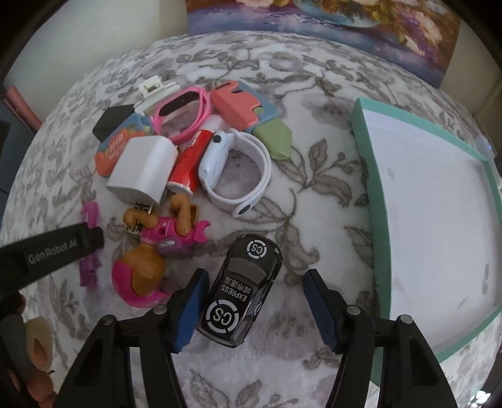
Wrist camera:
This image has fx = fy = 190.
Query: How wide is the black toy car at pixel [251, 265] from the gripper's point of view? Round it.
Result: Around 3 centimeters across.
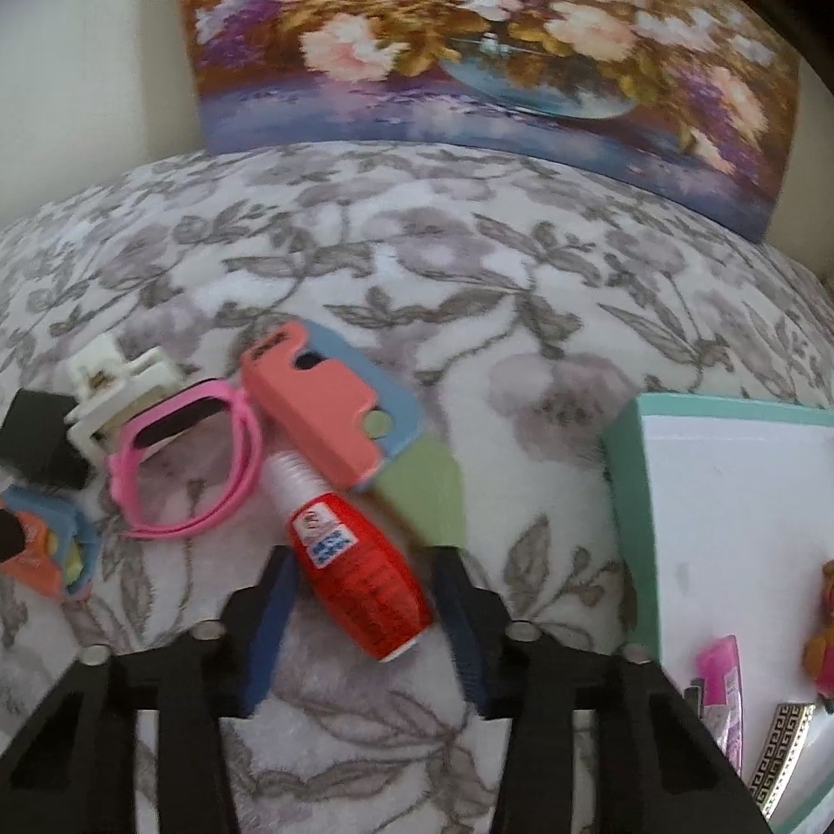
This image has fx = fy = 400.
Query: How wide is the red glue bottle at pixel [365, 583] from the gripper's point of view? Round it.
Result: Around 3 centimeters across.
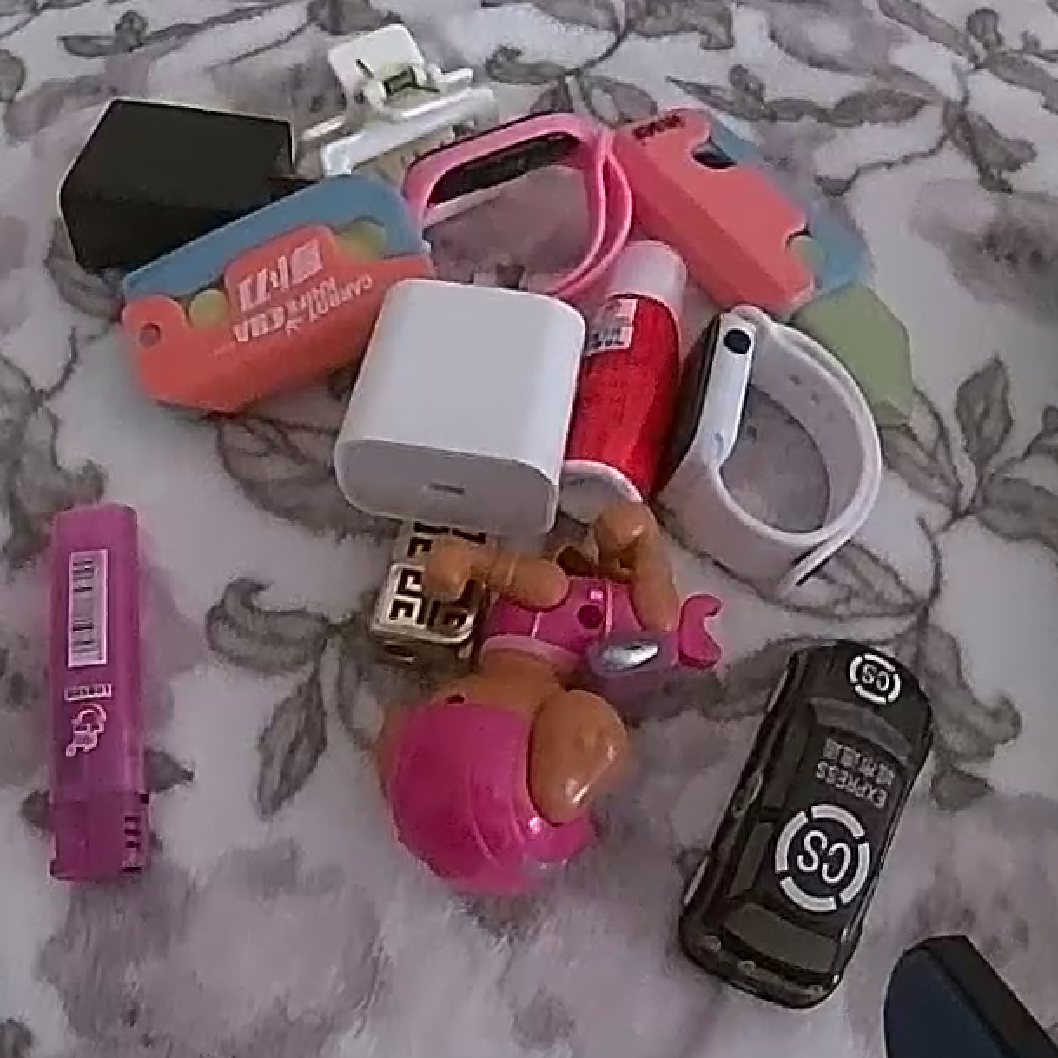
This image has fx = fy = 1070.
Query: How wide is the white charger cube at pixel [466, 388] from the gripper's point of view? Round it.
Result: Around 4 centimeters across.
